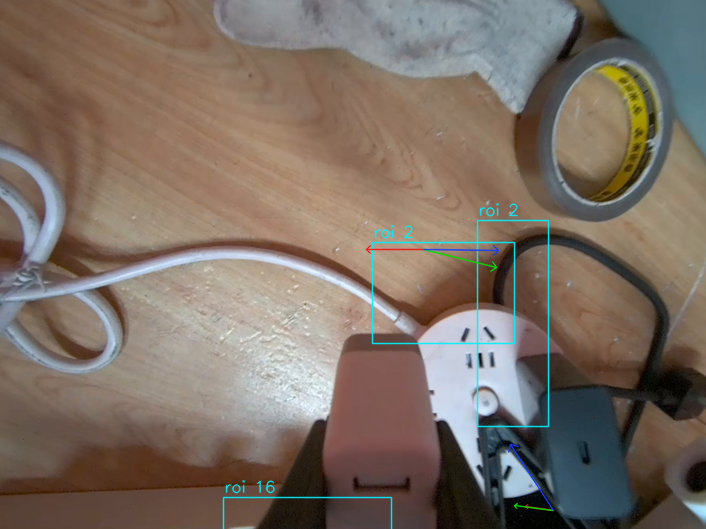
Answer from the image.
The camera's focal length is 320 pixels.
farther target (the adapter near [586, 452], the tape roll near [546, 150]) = the tape roll
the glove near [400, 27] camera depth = 171mm
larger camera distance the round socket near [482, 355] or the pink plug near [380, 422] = the round socket
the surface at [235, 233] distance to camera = 195mm
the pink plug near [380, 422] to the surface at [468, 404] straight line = 135mm
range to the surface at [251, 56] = 176mm
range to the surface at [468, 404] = 184mm
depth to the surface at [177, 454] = 219mm
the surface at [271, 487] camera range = 226mm
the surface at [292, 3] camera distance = 166mm
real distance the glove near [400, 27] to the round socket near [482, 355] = 182mm
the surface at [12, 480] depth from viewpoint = 212mm
